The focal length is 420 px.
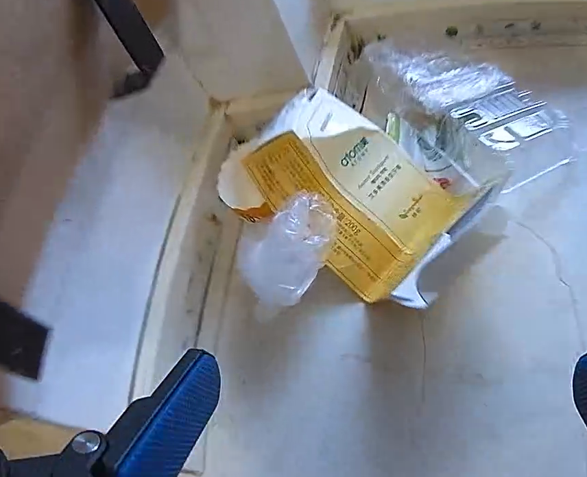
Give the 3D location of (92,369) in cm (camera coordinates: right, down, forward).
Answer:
(-11.3, 6.9, 20.5)

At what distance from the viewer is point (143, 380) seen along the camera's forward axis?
0.234 meters

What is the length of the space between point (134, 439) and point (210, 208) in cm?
23.2

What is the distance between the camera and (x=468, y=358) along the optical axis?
204 mm

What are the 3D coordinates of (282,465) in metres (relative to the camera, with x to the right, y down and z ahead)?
(-0.012, 0.128, 0.216)

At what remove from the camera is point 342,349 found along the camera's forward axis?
0.235m

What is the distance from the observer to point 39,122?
0.142 metres

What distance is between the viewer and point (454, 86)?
251 millimetres

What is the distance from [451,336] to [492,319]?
0.080 feet

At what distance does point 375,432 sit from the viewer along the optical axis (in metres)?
0.206

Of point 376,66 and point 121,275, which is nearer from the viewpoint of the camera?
point 121,275

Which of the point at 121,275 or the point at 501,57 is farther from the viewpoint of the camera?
the point at 501,57

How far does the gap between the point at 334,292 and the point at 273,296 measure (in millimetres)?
39

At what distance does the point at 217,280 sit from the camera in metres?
0.291

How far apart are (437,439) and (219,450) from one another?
0.429ft

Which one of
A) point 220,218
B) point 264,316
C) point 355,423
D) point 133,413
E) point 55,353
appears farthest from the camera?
point 220,218

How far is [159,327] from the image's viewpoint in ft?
0.814

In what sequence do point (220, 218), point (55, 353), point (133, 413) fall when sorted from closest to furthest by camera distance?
point (133, 413)
point (55, 353)
point (220, 218)

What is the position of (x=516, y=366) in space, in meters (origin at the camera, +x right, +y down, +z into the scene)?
(0.113, 0.068, 0.191)

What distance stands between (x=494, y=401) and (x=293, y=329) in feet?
0.407

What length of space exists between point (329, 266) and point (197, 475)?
156 mm

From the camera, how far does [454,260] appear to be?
0.233m
